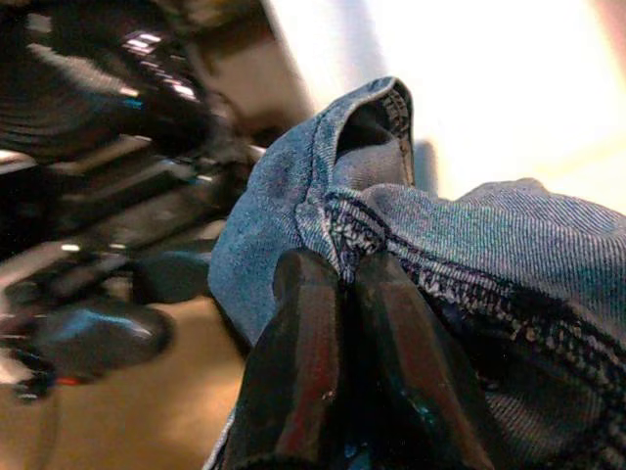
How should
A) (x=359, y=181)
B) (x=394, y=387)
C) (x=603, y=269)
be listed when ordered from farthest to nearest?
(x=359, y=181), (x=603, y=269), (x=394, y=387)

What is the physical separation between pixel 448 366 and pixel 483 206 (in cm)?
6.0

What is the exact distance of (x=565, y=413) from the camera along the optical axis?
0.077 meters

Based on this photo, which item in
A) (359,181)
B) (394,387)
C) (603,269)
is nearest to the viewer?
(394,387)

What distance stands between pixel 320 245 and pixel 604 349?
6.1cm

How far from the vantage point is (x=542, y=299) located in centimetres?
8.2

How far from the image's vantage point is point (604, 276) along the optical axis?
82 mm

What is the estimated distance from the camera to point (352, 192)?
10.4 centimetres

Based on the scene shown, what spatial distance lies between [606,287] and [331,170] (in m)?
0.071

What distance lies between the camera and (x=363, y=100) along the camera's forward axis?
0.468ft

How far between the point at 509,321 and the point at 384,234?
0.034 meters

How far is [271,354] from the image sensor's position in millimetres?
61

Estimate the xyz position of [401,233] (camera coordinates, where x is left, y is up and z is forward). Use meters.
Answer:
(-0.022, -0.001, 0.101)

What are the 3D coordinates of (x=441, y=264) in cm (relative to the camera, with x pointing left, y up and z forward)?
(-3.0, -0.8, 9.4)

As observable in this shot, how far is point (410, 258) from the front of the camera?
0.096 m

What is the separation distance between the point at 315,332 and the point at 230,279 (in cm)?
7.7

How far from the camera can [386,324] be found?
6.7 centimetres

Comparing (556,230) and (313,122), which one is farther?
(313,122)

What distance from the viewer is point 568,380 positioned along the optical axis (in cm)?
7.6

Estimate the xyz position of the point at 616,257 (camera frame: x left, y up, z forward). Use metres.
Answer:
(-0.064, -0.006, 0.083)

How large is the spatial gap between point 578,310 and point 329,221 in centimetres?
5.7

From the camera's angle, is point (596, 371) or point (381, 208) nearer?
point (596, 371)
